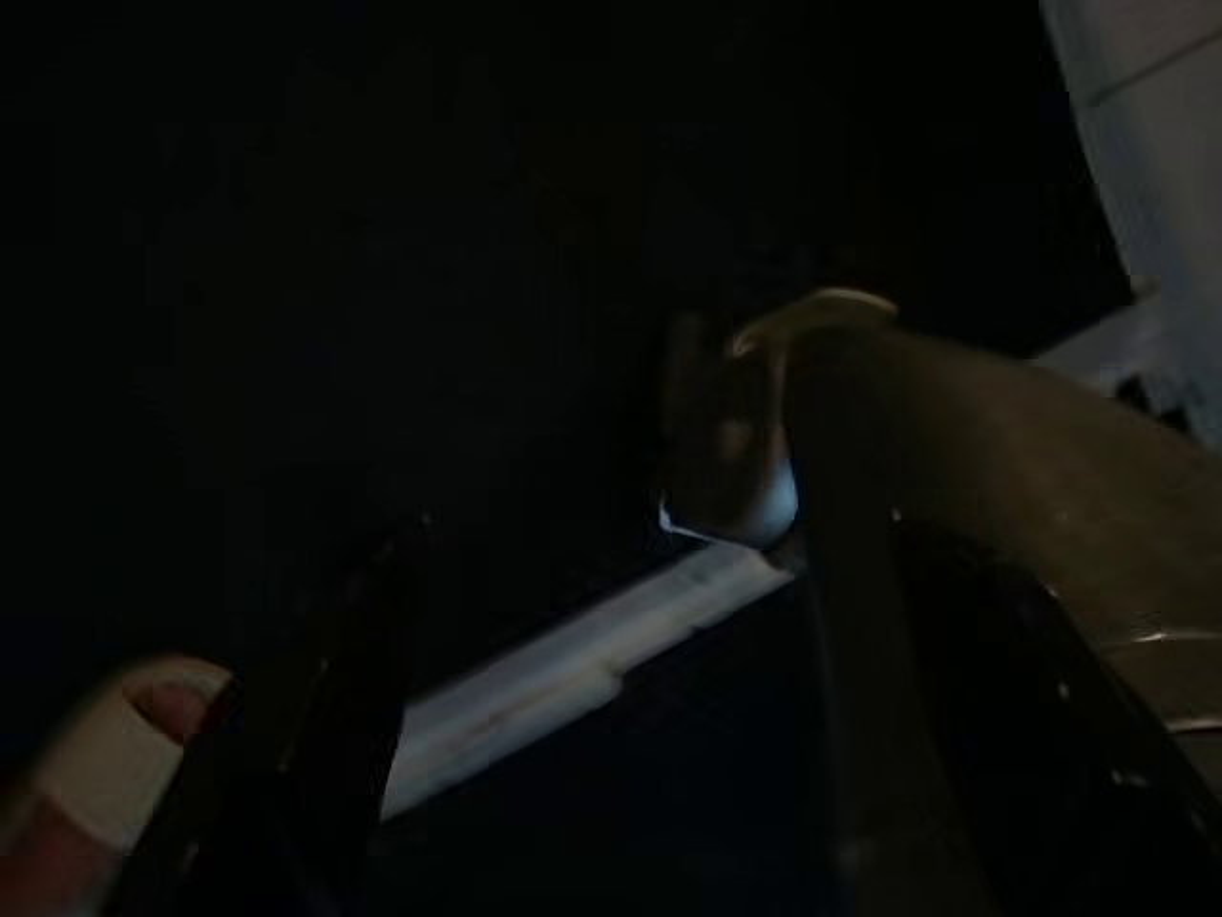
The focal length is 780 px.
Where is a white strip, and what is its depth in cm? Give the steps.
Position in the image: (562, 677)
Edge pixels: (552, 633), (593, 709)
Apparent size = sqrt((593 - 552)^2 + (709 - 633)^2) = 86 px
Physical size ≈ 6.9 cm
Depth = focal length * physical size / apparent size = 780 * 6.9 / 86 = 62.6 cm
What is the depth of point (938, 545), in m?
0.097
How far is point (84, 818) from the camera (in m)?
0.497
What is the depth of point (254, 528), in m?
0.540
